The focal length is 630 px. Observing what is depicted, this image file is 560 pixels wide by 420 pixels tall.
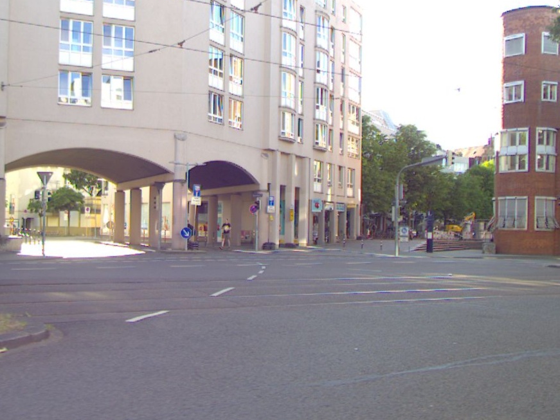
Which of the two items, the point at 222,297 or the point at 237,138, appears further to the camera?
the point at 237,138

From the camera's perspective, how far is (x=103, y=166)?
4300 cm

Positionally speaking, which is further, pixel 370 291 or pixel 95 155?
pixel 95 155

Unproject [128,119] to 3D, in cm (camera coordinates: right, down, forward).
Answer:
(-829, -474, 3383)

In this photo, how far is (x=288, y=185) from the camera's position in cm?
4691

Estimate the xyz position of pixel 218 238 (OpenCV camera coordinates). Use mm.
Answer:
(-4307, 1876, 44049)

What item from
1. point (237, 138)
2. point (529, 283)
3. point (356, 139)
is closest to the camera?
point (529, 283)

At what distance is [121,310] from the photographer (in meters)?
9.03

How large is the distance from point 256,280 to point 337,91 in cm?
4189

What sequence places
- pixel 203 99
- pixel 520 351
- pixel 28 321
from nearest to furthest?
pixel 28 321, pixel 520 351, pixel 203 99

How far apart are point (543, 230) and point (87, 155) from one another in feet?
111

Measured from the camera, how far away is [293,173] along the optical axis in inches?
1911

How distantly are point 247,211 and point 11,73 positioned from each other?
82.2 feet

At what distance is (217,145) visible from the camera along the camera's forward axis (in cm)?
3913

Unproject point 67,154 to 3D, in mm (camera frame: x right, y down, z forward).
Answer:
(-13861, -3507, 39799)

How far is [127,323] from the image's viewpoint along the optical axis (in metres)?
8.08

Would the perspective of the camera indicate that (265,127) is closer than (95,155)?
No

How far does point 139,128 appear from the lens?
34.2 meters

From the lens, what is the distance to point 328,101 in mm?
53926

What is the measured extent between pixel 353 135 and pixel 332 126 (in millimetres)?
5370

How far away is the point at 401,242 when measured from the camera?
5001cm

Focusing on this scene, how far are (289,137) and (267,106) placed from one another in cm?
397

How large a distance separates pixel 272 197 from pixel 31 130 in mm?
18276
